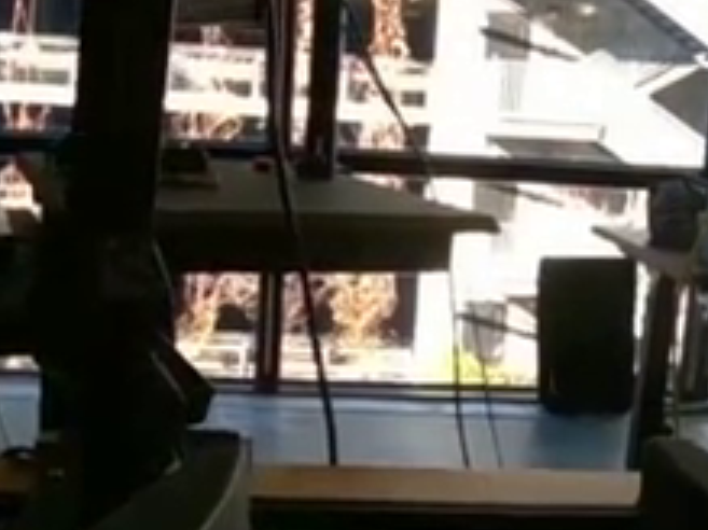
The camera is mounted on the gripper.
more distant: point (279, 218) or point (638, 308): Point (638, 308).
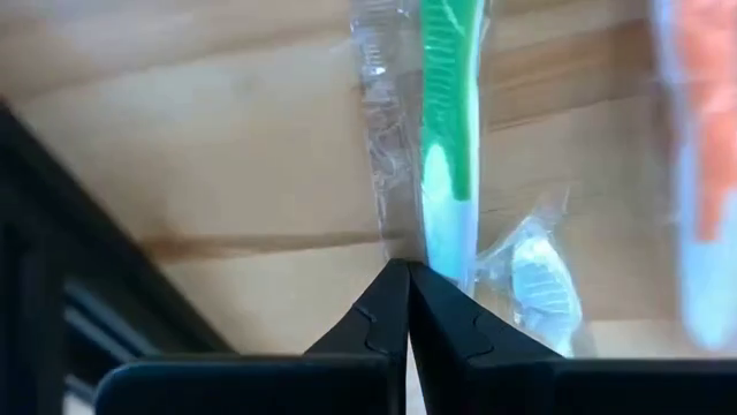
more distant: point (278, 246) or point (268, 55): Point (278, 246).
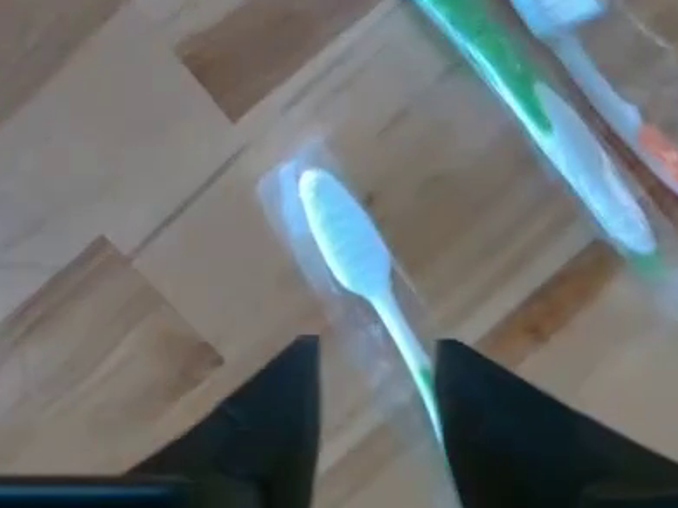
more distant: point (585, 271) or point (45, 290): Point (585, 271).
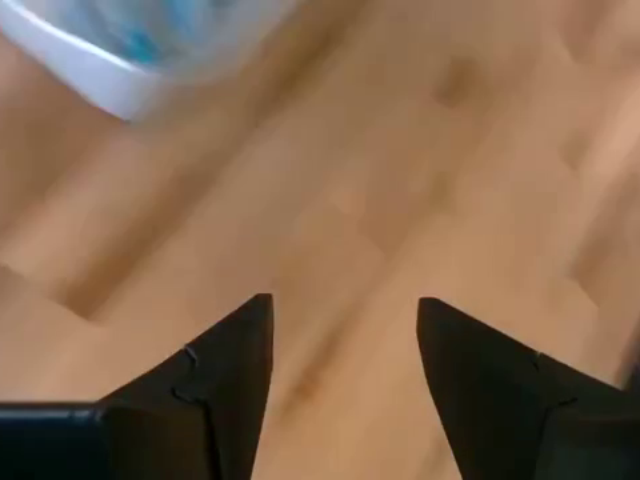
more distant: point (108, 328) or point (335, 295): Point (335, 295).
